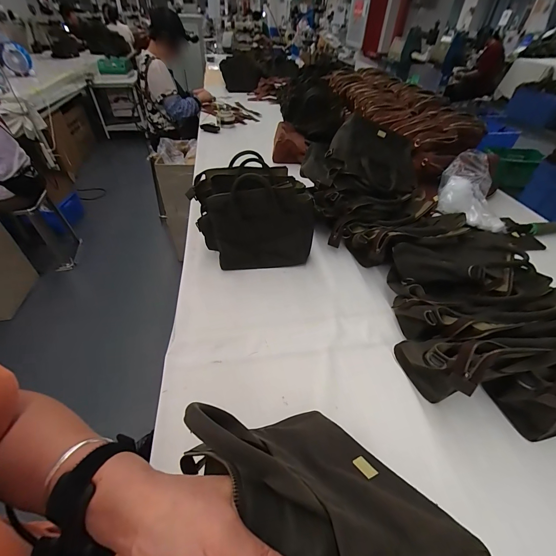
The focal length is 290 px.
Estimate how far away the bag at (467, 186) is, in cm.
97.5
